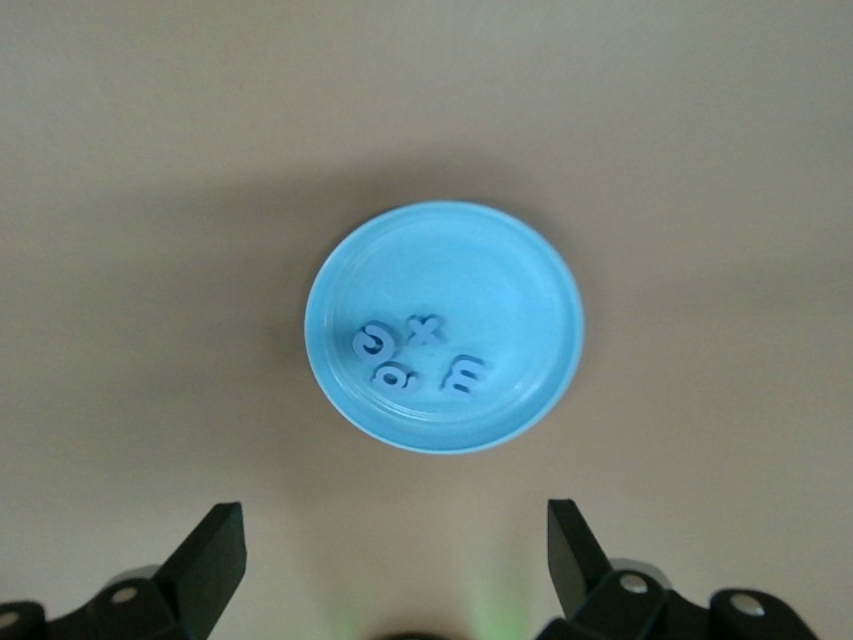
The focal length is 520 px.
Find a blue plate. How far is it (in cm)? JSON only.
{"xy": [445, 316], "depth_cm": 38.0}
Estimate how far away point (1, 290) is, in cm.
38.4
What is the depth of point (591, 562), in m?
0.114
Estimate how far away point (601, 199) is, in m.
0.348
